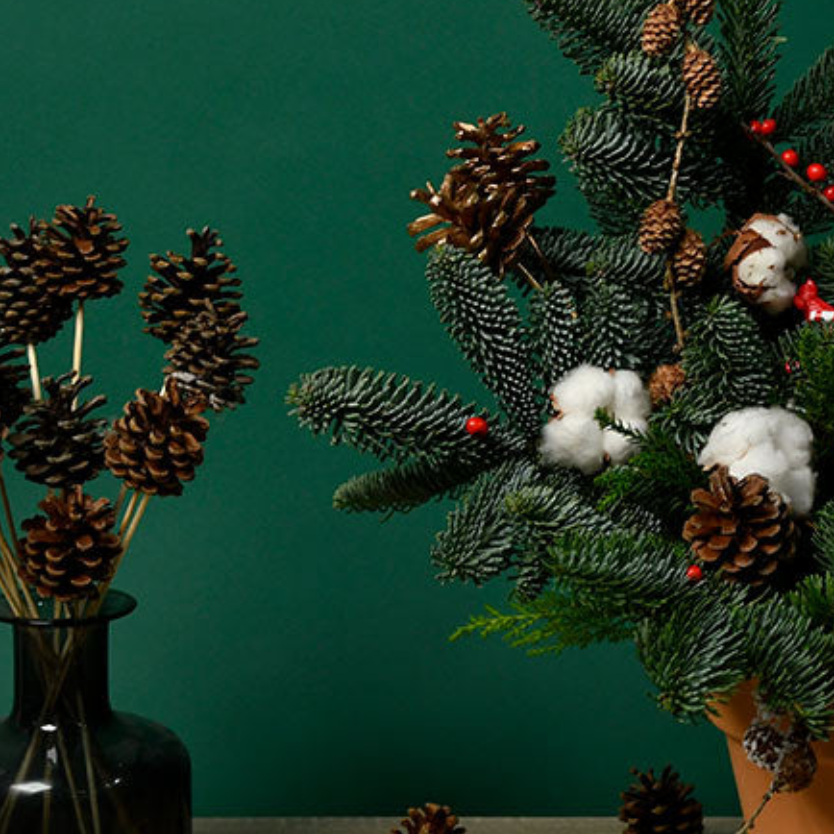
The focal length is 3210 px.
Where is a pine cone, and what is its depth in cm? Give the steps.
Location: (485, 195)
Edges: (456, 246), (515, 125)
Apparent size = √((515 − 456)² + (246 − 125)²) = 135 px
Physical size ≈ 6.8 cm
Depth = focal length × physical size ÷ apparent size = 3210 × 6.8 ÷ 135 = 161.7 cm
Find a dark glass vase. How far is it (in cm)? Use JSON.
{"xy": [58, 821], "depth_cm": 161.7}
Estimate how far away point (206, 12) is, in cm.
190.7
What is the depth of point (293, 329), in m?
1.930
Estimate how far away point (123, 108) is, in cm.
191.2
